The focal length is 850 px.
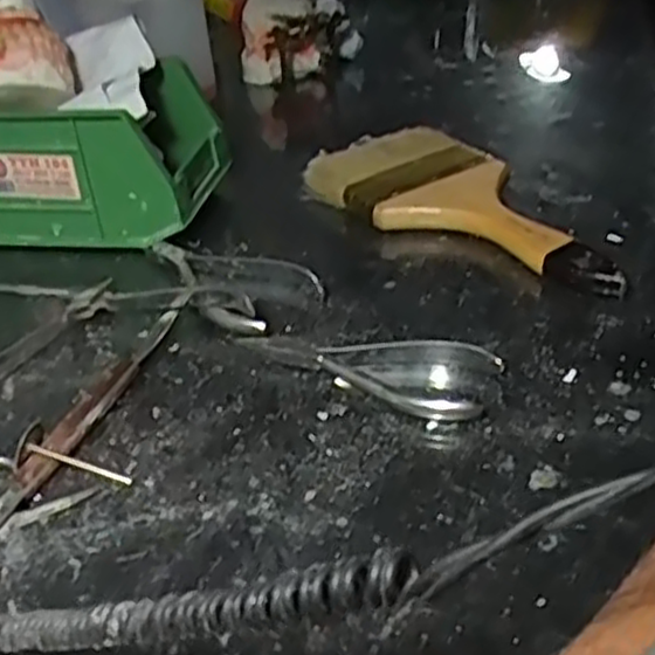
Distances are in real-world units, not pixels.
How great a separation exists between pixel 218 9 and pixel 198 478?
2.533 feet

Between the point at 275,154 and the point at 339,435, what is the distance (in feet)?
1.655

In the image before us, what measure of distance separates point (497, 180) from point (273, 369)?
205 mm

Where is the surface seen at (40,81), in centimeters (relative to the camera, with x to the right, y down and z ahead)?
(-16.4, -14.1, 48.5)

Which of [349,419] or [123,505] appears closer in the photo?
[123,505]

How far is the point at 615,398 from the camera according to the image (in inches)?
14.32

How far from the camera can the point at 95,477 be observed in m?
0.344

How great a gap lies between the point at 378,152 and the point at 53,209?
0.210 metres

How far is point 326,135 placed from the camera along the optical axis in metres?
0.794

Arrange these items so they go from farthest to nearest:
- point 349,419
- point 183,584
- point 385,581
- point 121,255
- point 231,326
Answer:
point 121,255 → point 231,326 → point 349,419 → point 183,584 → point 385,581

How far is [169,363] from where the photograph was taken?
0.415 meters

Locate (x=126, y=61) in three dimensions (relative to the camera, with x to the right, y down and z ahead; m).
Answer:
(-0.124, -0.165, 0.527)

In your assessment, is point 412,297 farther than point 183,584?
Yes

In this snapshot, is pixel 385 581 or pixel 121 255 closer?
pixel 385 581

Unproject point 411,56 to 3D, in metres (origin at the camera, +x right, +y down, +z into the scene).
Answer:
(0.132, -0.427, 1.353)

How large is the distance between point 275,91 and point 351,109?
71 millimetres

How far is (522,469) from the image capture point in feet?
1.094

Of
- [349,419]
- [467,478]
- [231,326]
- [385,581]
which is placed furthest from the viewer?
[231,326]

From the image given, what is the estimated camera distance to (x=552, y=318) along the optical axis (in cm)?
42.0

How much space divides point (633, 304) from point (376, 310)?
126mm

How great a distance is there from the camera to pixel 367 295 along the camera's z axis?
451mm

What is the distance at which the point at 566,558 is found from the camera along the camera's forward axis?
293 mm

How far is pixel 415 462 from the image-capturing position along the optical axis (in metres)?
0.342
